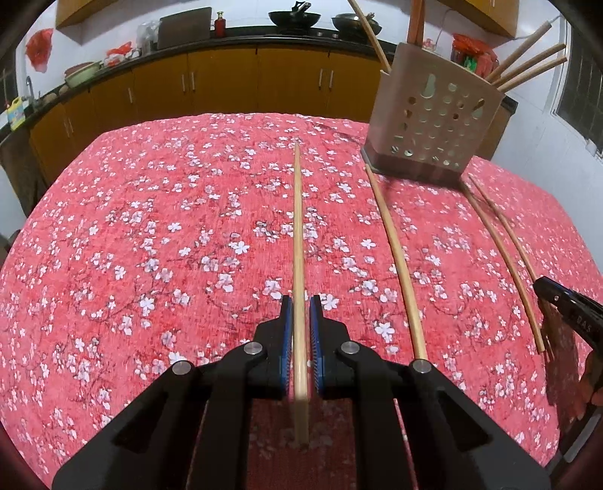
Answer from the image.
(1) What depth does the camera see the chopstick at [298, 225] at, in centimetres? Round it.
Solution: 17
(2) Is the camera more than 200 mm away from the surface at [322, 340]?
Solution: No
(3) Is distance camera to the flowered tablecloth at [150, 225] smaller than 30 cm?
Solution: Yes
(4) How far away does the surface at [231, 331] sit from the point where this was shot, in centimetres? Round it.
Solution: 12
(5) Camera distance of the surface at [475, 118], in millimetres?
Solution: 165
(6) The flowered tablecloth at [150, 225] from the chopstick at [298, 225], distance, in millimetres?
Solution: 117
